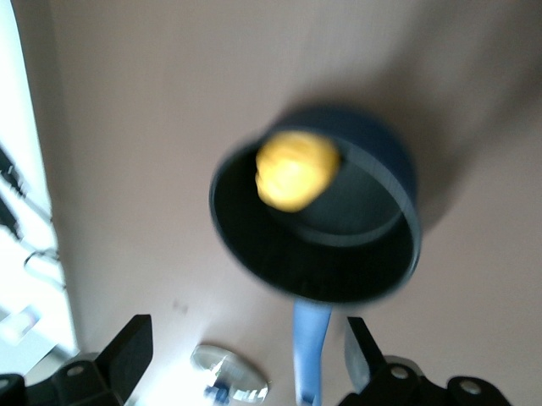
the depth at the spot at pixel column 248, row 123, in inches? ~12.9 inches
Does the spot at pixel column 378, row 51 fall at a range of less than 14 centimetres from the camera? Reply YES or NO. NO
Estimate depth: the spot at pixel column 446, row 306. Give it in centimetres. ~35.1 centimetres
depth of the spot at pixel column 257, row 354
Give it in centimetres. ~57.9 centimetres
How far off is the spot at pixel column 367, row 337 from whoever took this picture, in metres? ~0.127 metres
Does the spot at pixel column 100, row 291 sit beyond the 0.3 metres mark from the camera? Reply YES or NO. YES
